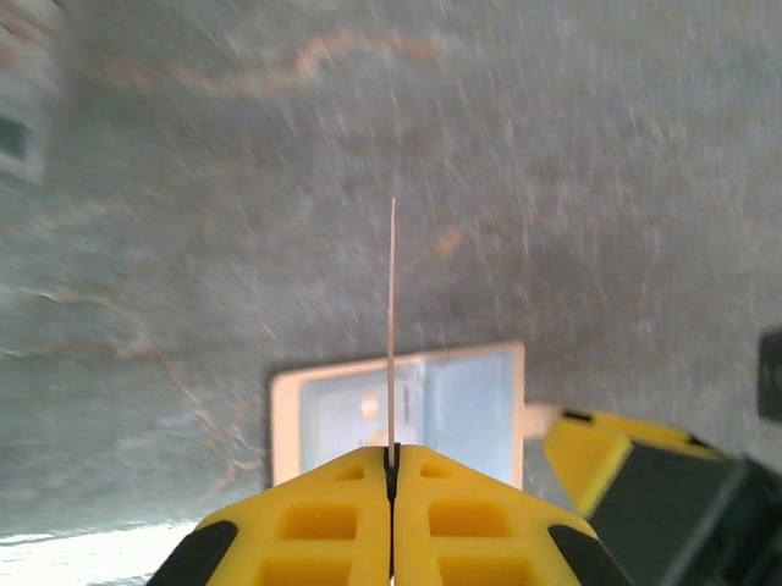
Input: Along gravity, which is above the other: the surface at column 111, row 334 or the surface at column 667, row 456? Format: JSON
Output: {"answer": "surface at column 667, row 456"}
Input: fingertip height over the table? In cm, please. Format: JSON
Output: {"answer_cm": 12.9}
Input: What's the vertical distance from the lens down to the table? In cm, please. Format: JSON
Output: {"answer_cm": 20.5}
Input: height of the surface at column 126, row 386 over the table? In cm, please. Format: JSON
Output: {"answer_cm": 0.0}
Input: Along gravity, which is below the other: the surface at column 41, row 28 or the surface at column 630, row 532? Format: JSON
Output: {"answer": "surface at column 41, row 28"}
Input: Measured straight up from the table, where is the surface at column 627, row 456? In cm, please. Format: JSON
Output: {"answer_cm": 10.6}
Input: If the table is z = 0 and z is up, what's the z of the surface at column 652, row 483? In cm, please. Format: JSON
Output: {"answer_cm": 11.5}
